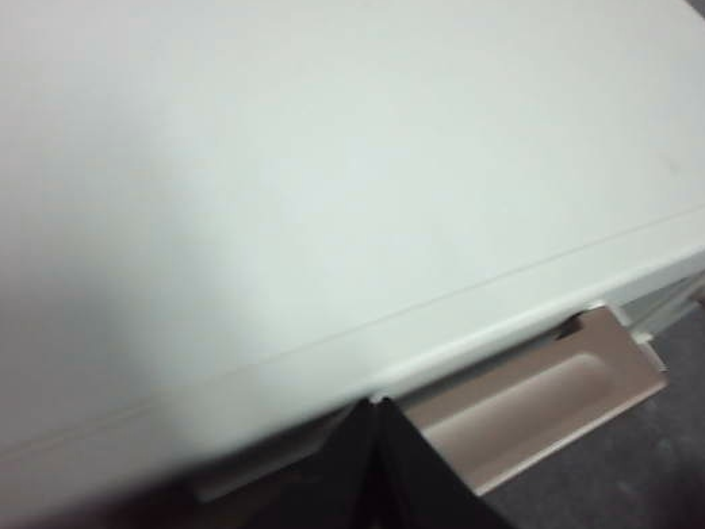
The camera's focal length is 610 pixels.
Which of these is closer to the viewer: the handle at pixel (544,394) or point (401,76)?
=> handle at pixel (544,394)
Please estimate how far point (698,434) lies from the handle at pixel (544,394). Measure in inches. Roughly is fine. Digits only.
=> 13
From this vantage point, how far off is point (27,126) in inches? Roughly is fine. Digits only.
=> 6
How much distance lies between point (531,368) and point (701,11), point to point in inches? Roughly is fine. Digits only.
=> 34
